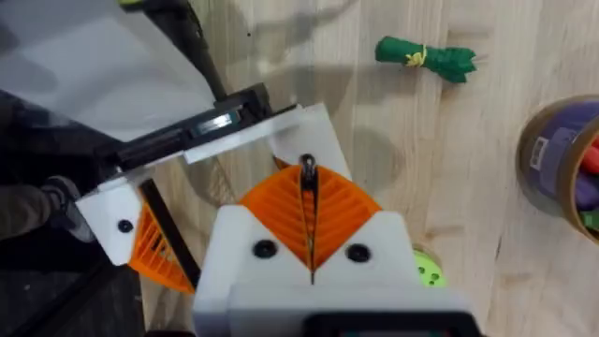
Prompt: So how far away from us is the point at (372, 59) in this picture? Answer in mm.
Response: 364

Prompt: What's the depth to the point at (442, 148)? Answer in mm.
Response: 385

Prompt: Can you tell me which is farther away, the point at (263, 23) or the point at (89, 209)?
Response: point at (263, 23)

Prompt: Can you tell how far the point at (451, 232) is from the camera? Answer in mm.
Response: 410

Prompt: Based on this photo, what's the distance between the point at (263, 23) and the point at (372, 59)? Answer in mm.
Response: 121

